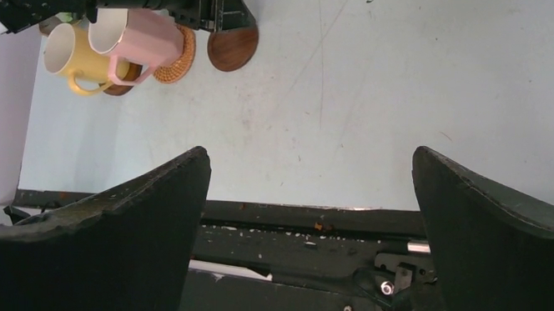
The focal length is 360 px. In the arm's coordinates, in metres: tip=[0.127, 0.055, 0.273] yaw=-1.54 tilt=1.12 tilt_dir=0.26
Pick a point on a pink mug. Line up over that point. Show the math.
Pink mug: at (134, 35)
Going straight down, the gripper lands at: (421, 168)
Gap right in the image ≈ -0.340 m
Gap up in the image ≈ 0.180 m
Image right, in the arm's axes = (cos(yaw), sin(yaw)) = (cos(-1.54), sin(-1.54)) = (0.031, -1.000)
Image up, in the arm's axes = (-sin(yaw), cos(yaw)) = (1.000, 0.031)
Move = gap right × image right + gap up × image up = -0.340 × (0.031, -1.000) + 0.180 × (1.000, 0.031) = (0.169, 0.346) m
Goal = tip + move = (0.127, 0.055) + (0.169, 0.346) = (0.296, 0.401) m
Distance to move = √(0.169² + 0.346²) = 0.385 m
Lined up before the move (within 0.02 m)? 0.385 ≥ 0.02, so no
